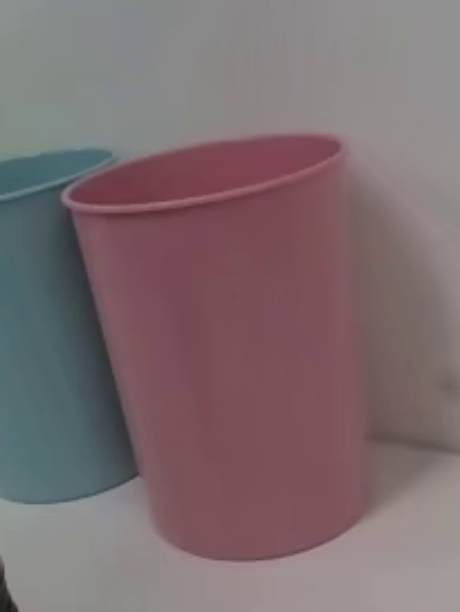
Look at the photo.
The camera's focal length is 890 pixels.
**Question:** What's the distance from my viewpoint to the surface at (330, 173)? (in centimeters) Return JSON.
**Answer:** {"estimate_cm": 47}

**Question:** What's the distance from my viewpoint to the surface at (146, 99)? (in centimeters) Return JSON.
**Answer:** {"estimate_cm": 64}

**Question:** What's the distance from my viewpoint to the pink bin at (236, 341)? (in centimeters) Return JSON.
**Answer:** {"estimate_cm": 47}

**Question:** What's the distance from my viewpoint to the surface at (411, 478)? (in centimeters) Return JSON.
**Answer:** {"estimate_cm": 58}

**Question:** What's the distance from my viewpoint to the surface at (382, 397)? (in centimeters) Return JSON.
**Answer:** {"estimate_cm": 62}

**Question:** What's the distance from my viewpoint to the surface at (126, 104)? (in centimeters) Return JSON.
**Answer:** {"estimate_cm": 65}

